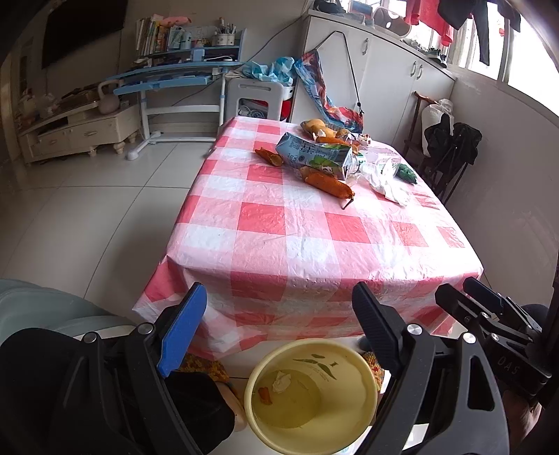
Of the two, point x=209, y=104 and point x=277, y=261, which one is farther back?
point x=209, y=104
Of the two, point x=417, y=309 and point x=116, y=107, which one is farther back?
point x=116, y=107
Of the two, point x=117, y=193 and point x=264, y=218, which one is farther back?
point x=117, y=193
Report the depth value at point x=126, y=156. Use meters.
~1.145 m
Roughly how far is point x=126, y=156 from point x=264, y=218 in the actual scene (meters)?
~1.427 m
